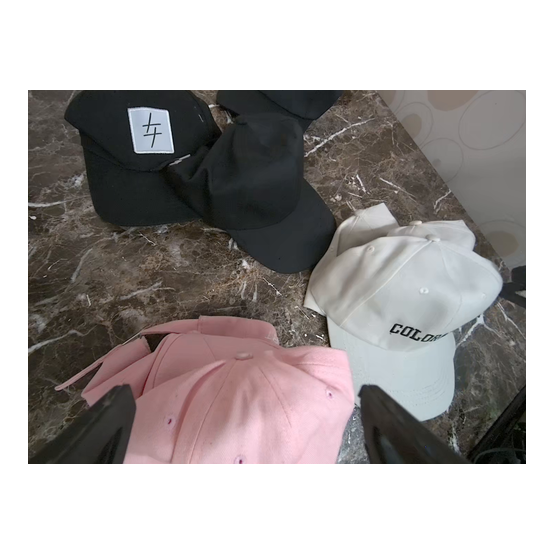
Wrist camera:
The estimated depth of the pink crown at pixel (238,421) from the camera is six inches.
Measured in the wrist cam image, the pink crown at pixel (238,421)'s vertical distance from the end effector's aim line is two inches down.
